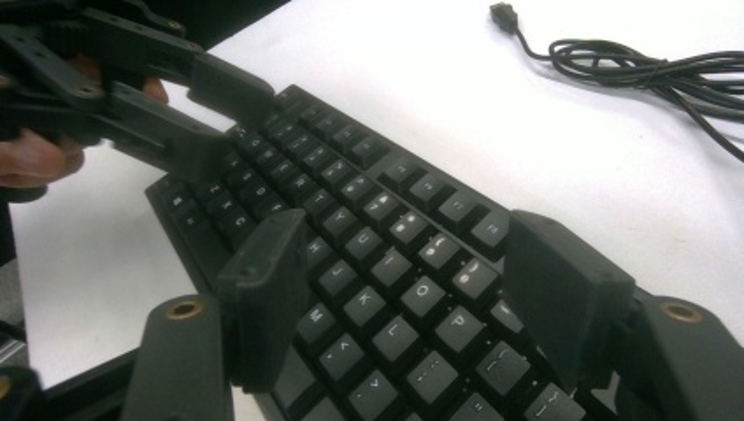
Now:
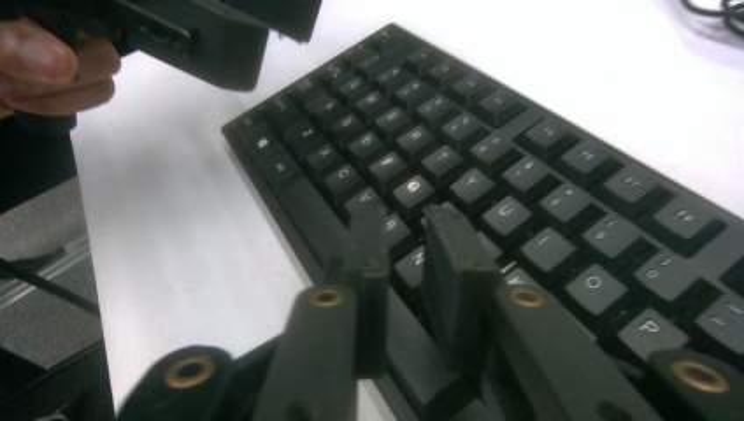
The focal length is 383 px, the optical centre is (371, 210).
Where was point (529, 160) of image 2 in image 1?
[385, 194]
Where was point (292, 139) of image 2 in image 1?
[202, 195]
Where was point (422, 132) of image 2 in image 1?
[305, 179]
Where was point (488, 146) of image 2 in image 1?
[354, 186]
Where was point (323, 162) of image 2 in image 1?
[226, 213]
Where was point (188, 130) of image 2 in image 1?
[119, 194]
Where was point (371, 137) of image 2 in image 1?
[264, 187]
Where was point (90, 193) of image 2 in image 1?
[26, 262]
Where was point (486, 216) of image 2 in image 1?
[348, 245]
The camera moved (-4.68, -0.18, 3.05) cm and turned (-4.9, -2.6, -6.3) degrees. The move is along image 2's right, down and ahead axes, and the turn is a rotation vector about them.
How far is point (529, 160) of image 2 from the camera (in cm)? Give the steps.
Same point in image 1: (385, 194)
Lens distortion: small
With the camera's turn undone = (385, 194) rotated by (4.9, 2.6, 6.3) degrees = (406, 164)
Shift in x = 406 − 529 = -123 px
Pixels from centre = 406 − 371 = 35 px
Depth = (focal length × move right − pixels from centre × move ahead) ÷ shift = (383 × (-4.68) − 35 × 3.05) ÷ (-123) = (-1792.44 − 106.75) ÷ (-123) = -1899.19 ÷ (-123) = 15.4 cm
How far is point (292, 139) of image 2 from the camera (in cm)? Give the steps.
Same point in image 1: (202, 195)
Lens distortion: small
With the camera's turn undone = (202, 195) rotated by (4.9, 2.6, 6.3) degrees = (225, 145)
Shift in x = 225 − 292 = -67 px
Pixels from centre = 225 − 371 = -146 px
Depth = (focal length × move right − pixels from centre × move ahead) ÷ shift = (383 × (-4.68) − (-146) × 3.05) ÷ (-67) = (-1792.44 − (-445.3)) ÷ (-67) = -1347.14 ÷ (-67) = 20.1 cm
